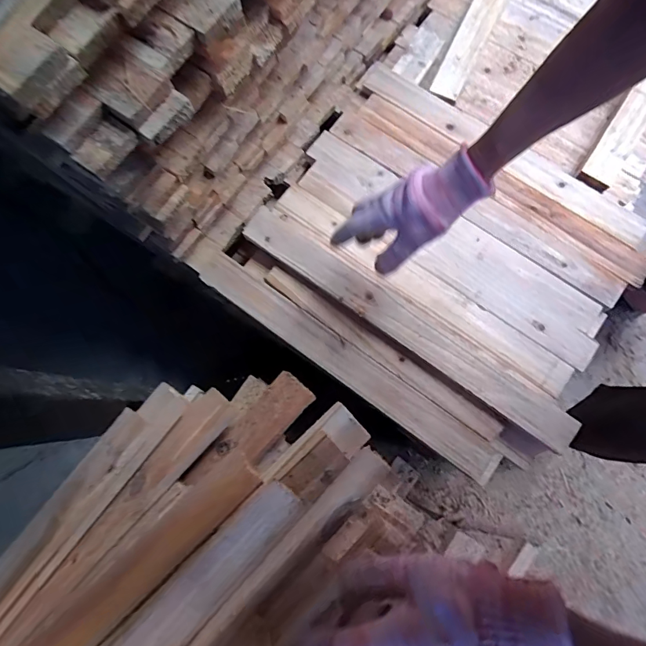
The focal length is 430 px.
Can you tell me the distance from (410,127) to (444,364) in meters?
0.387

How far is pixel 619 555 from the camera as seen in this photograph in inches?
32.97

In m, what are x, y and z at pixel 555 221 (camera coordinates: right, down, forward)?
(0.353, -0.153, 0.648)

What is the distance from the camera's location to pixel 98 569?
1.422 ft

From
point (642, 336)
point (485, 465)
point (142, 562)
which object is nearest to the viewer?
point (142, 562)

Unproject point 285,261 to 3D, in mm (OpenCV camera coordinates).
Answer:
(-56, -91, 634)

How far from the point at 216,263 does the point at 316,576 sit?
43.8cm

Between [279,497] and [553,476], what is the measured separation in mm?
723

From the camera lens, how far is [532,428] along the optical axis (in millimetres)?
572

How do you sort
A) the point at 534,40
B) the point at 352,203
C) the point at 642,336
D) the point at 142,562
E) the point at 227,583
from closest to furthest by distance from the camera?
the point at 227,583 → the point at 142,562 → the point at 352,203 → the point at 534,40 → the point at 642,336

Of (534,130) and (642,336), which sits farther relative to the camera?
(642,336)

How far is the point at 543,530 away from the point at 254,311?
72.9 centimetres

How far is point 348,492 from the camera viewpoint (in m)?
0.393

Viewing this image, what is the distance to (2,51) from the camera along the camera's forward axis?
30.5 cm

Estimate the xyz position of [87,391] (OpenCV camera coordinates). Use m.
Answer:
(-0.240, 0.069, 0.436)

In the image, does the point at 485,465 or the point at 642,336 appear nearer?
the point at 485,465

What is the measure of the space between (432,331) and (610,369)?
57.4 centimetres

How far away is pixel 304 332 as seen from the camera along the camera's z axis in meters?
0.614

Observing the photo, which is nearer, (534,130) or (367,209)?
(534,130)

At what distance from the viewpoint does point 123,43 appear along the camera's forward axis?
0.376 metres

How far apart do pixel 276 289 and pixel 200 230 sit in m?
0.139

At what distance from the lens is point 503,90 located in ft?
2.481

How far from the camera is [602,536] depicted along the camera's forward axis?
0.849 m
